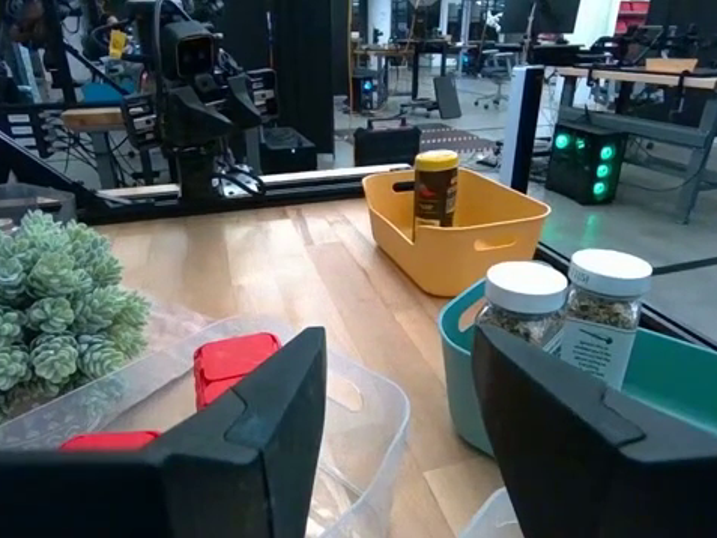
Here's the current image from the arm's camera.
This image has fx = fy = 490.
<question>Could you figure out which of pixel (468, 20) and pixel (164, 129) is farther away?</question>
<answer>pixel (468, 20)</answer>
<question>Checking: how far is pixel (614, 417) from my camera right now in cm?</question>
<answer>6.6 centimeters</answer>
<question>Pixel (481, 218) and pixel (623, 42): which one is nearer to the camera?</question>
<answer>pixel (481, 218)</answer>
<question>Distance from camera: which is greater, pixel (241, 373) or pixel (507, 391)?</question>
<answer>pixel (241, 373)</answer>
